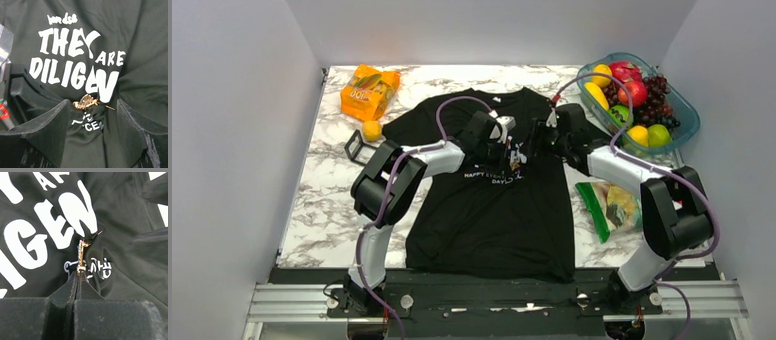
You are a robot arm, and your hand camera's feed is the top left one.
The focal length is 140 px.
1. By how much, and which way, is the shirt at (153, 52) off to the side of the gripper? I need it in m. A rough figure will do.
Something like 0.08 meters right.
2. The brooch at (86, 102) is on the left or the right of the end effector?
Left, as far as I can tell.
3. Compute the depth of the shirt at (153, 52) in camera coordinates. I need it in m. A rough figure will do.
Close to 0.18 meters.
